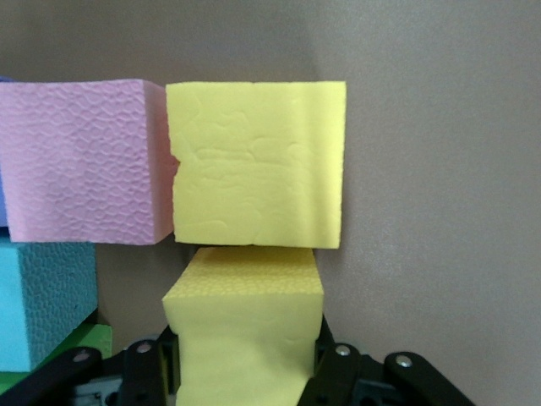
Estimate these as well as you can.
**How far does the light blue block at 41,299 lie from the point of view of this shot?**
0.149 m

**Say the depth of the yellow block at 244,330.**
0.120 m

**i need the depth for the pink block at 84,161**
0.118 m

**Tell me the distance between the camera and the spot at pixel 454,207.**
0.168 m

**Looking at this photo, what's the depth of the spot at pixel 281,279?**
0.126 m

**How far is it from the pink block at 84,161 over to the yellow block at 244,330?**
0.085 m

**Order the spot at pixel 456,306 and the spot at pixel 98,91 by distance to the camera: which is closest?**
the spot at pixel 98,91

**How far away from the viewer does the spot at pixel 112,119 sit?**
0.114 m

